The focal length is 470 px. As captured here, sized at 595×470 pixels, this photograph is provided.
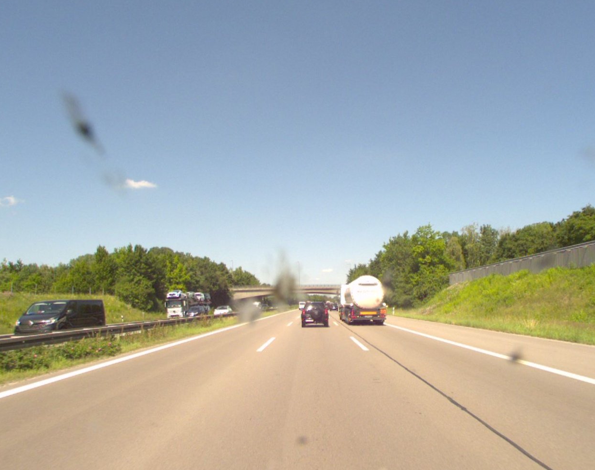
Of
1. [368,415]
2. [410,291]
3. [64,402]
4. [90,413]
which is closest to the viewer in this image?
[368,415]

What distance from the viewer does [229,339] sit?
1960 cm

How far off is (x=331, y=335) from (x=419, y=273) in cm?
4696

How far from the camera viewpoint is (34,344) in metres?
12.2

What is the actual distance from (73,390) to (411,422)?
6.09m

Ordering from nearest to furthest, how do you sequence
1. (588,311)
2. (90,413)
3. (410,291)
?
(90,413), (588,311), (410,291)

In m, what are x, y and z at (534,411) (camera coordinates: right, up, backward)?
(3.29, -2.41, -6.12)

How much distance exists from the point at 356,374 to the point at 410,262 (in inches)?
2496

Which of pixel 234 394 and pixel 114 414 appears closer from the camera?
pixel 114 414

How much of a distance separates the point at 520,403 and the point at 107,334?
564 inches

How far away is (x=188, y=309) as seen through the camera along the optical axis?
223 ft

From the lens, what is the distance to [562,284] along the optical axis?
1209 inches

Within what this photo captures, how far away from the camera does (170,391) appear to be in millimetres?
7906

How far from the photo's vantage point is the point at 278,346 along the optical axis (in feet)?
53.5

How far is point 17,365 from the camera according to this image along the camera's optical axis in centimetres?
1063

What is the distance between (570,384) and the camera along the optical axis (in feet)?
27.0

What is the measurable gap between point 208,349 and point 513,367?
374 inches

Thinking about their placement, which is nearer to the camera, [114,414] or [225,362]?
[114,414]

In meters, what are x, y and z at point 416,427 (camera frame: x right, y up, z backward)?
(1.48, -2.34, -5.47)

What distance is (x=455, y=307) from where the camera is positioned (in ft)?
143

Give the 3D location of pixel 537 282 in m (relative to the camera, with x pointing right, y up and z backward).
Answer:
(18.36, -3.64, -35.04)

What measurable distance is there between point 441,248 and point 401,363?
56603 millimetres
